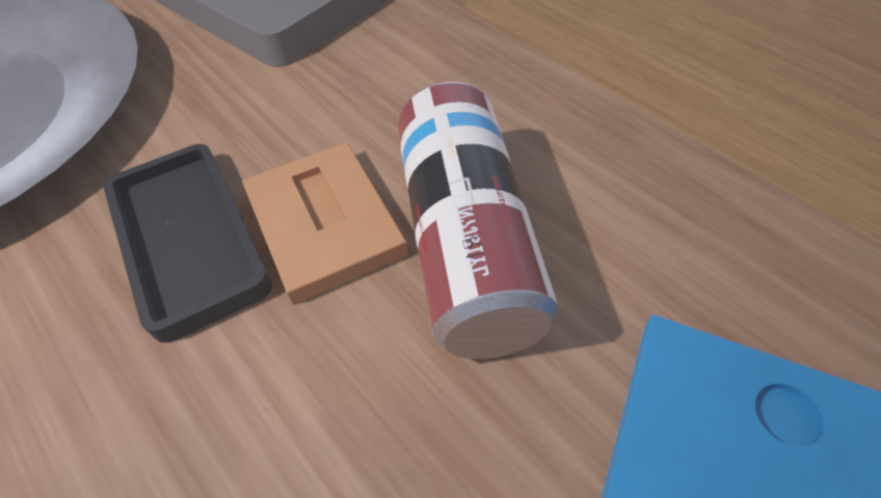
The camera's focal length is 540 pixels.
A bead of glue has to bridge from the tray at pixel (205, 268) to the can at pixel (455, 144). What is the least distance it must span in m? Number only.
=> 0.075
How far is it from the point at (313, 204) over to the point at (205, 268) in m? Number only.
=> 0.063
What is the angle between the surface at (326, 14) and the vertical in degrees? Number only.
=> 0
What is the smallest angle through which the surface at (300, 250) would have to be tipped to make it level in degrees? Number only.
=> 0
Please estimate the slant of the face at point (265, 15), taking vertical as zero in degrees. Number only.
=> 90
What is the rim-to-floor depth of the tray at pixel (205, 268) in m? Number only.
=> 0.008
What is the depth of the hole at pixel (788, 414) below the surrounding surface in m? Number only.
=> 0.005
